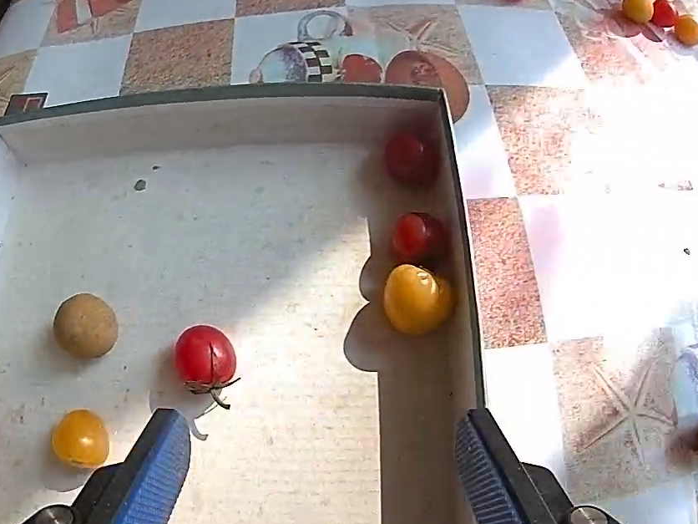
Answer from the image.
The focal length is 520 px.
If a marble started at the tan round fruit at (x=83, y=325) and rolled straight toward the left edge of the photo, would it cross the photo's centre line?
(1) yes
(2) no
2
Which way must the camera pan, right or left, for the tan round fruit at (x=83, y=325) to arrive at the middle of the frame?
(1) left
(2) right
1
